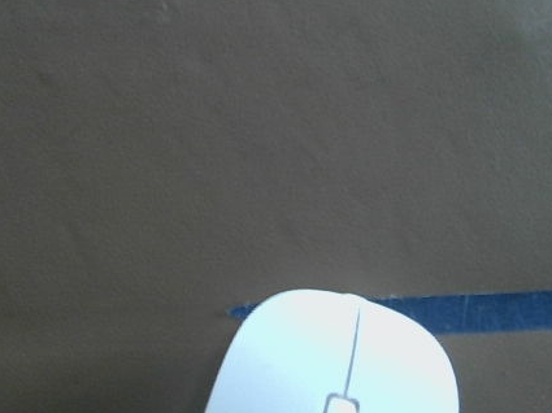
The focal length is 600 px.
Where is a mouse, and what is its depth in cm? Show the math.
Location: (333, 382)
Edge pixels: (216, 379), (455, 379)
Apparent size = 455 − 216 = 239 px
True size ≈ 5.1 cm
Distance = focal length × true size ÷ apparent size = 600 × 5.1 ÷ 239 = 12.8 cm
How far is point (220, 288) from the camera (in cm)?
15.2
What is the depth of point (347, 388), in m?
0.13
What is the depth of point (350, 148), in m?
0.15
